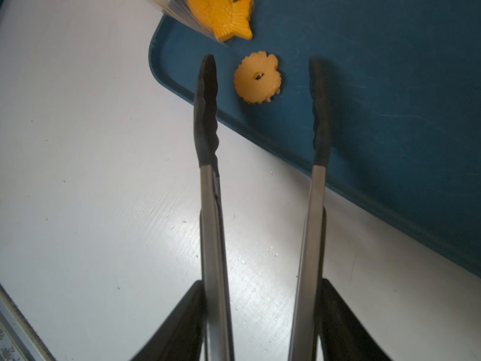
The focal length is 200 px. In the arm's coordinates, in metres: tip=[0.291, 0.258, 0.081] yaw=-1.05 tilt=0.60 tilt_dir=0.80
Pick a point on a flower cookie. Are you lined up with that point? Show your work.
Flower cookie: pixel (257, 78)
Spot straight below the gripper: (274, 254)
Error right in the image ≈ -0.014 m
Error up in the image ≈ 0.140 m
Image right, in the arm's axes = (cos(yaw), sin(yaw)) = (cos(-1.05), sin(-1.05)) = (0.498, -0.867)
Image up, in the arm's axes = (-sin(yaw), cos(yaw)) = (0.867, 0.498)
Move = error right × image right + error up × image up = -0.014 × (0.498, -0.867) + 0.140 × (0.867, 0.498) = (0.114, 0.082) m
New position = tip + move = (0.291, 0.258) + (0.114, 0.082) = (0.405, 0.340) m
Distance to move = √(0.114² + 0.082²) = 0.140 m
Lined up (within 0.02 m)? 0.140 ≥ 0.02, so no
